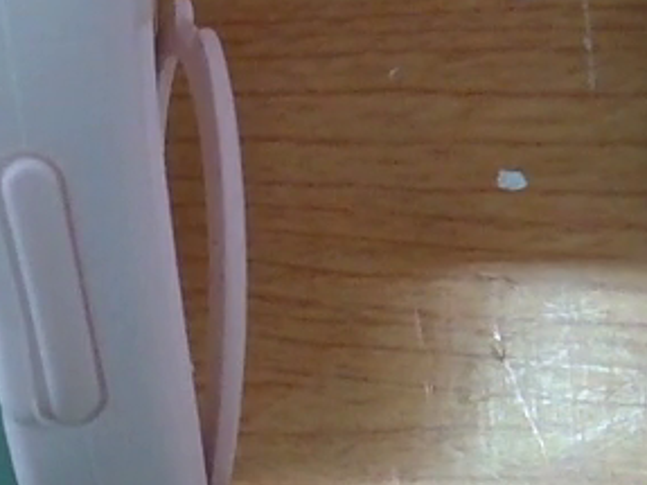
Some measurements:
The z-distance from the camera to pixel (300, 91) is 11.4 cm.
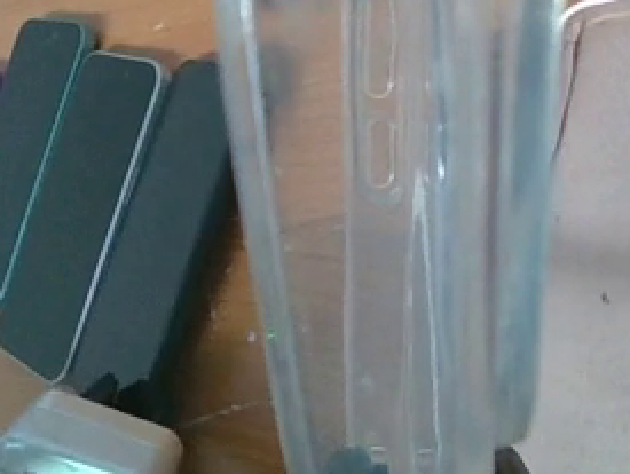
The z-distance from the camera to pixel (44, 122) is 45.2 cm.
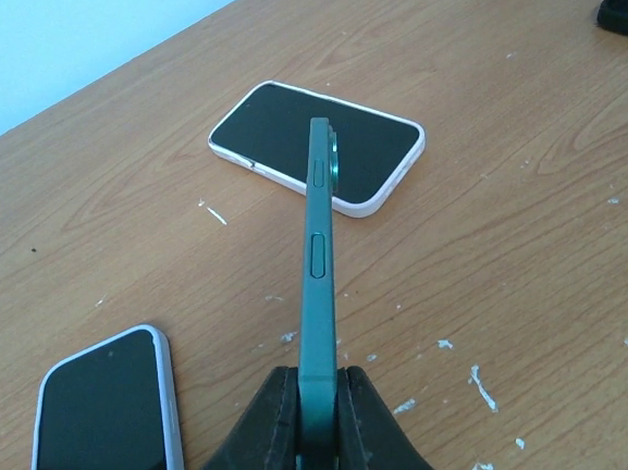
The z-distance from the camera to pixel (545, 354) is 18.6 cm.
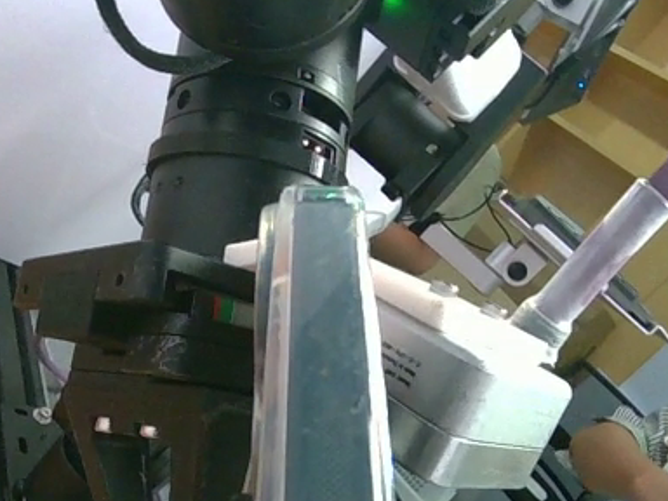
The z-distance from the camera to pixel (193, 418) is 15.0 cm.
